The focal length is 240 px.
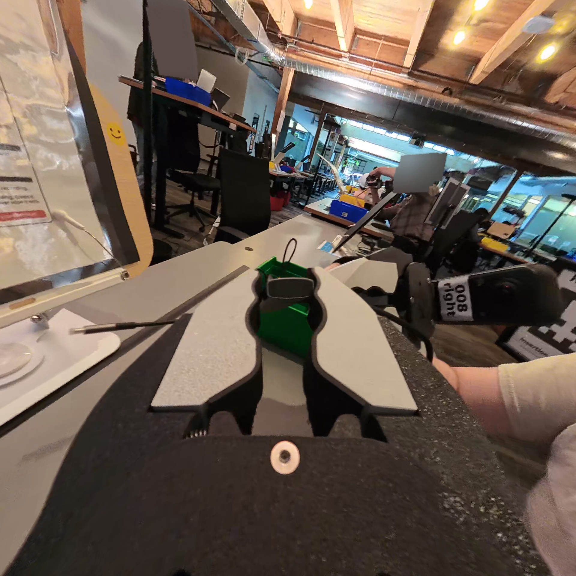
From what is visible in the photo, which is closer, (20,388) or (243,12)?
(20,388)

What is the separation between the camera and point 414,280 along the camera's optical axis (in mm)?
218

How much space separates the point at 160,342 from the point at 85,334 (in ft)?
1.351

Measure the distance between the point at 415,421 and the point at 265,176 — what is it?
5.830ft

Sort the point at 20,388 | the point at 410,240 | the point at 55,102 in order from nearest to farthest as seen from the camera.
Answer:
the point at 55,102 → the point at 20,388 → the point at 410,240

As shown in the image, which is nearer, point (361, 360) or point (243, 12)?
point (361, 360)

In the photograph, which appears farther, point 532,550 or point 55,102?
point 55,102

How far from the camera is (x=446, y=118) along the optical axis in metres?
4.978

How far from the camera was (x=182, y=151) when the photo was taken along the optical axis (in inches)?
101.71

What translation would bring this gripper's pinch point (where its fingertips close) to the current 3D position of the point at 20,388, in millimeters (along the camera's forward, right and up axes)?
(146, -320, -130)

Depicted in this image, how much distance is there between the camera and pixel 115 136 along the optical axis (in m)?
0.310

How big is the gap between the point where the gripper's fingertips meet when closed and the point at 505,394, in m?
0.401

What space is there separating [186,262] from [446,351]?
2.279 m

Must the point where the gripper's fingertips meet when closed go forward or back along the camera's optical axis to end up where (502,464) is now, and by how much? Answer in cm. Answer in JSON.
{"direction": "forward", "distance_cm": 115.1}

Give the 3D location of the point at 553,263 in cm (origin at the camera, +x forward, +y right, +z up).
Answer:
(67.7, 74.4, 6.9)

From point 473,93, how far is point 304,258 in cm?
577.2

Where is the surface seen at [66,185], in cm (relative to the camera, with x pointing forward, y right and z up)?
(26.3, -24.1, 11.2)

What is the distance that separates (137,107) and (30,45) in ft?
8.741

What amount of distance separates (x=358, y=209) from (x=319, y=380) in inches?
81.68

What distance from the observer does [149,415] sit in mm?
60

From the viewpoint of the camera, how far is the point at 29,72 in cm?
22.6

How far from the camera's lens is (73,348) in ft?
1.167

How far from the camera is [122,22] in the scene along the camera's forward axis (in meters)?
3.803

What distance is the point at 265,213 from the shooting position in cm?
171.5

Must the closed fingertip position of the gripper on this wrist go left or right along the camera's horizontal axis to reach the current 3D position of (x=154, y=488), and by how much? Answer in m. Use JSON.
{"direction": "left", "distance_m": 0.023}

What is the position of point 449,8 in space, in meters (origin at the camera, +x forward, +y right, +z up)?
(3.447, 2.300, 3.991)

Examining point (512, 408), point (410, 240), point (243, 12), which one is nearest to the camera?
point (512, 408)
